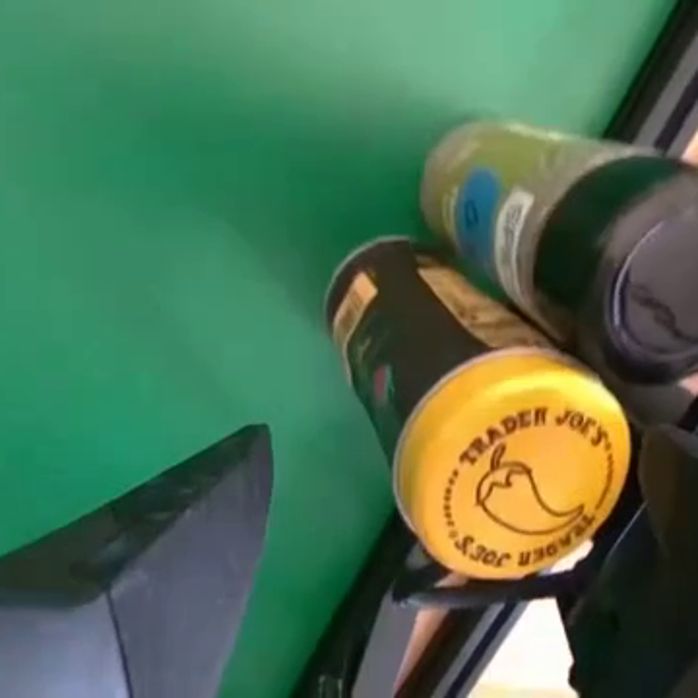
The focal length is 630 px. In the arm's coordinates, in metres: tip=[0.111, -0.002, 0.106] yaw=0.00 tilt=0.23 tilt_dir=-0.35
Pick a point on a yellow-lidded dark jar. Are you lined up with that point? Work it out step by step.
Yellow-lidded dark jar: at (487, 456)
Where the gripper would land: (465, 452)
Gap right in the picture ≈ 0.005 m
Gap up in the picture ≈ -0.001 m
Picture right, in the arm's axes = (cos(yaw), sin(yaw)) = (cos(0.00), sin(0.00)) = (1.000, 0.000)
Picture up, in the arm's axes = (-sin(yaw), cos(yaw)) = (0.000, 1.000)
Move = gap right × picture right + gap up × picture up = 0.005 × (1.000, 0.000) + (-0.001) × (0.000, 1.000) = (0.005, -0.001) m
Target = tip + move = (0.111, -0.002) + (0.005, -0.001) = (0.116, -0.003) m
Length of the move = √(0.005² + (-0.001)²) = 0.005 m
Lined up (within 0.02 m)? 0.005 < 0.02, so yes
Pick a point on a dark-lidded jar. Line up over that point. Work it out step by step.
Dark-lidded jar: at (613, 233)
Where the gripper would land: (465, 452)
Gap right in the picture ≈ 0.033 m
Gap up in the picture ≈ 0.034 m
Picture right, in the arm's axes = (cos(yaw), sin(yaw)) = (cos(0.00), sin(0.00)) = (1.000, 0.000)
Picture up, in the arm's axes = (-sin(yaw), cos(yaw)) = (0.000, 1.000)
Move = gap right × picture right + gap up × picture up = 0.033 × (1.000, 0.000) + 0.034 × (0.000, 1.000) = (0.033, 0.034) m
Target = tip + move = (0.111, -0.002) + (0.033, 0.034) = (0.144, 0.032) m
Length of the move = √(0.033² + 0.034²) = 0.047 m
Lined up before the move (within 0.02 m)? 0.047 ≥ 0.02, so no
